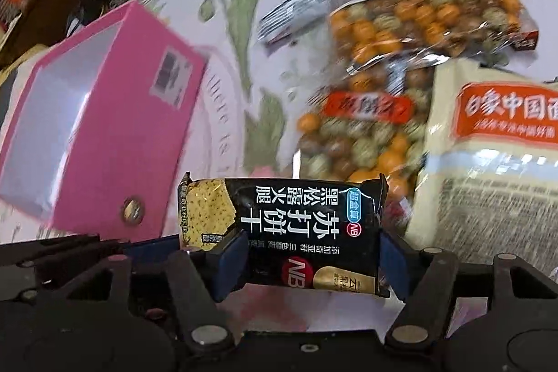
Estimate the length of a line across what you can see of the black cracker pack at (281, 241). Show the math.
Real span ≈ 5.1 cm
Endpoints: (281, 285), (282, 178)
Span in pixels = sqrt((282 - 281)^2 + (285 - 178)^2) = 107 px
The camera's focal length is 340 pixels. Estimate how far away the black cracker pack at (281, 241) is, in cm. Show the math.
Depth = focal length * real span / span in pixels = 340 * 5.1 / 107 = 16.2 cm
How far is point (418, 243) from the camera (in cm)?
17.6
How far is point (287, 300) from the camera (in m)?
0.214
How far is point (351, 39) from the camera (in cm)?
22.7
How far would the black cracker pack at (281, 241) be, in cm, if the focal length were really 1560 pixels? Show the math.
Depth = focal length * real span / span in pixels = 1560 * 5.1 / 107 = 74.4 cm
